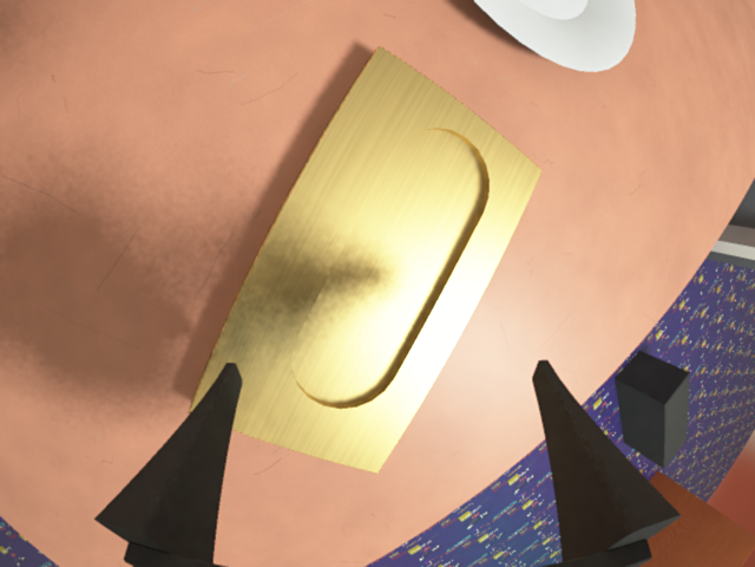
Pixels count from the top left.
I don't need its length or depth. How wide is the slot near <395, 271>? 45 mm
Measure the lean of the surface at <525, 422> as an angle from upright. 90°
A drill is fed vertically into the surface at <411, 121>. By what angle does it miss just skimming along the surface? 90°
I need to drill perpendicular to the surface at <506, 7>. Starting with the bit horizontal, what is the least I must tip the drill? 74°
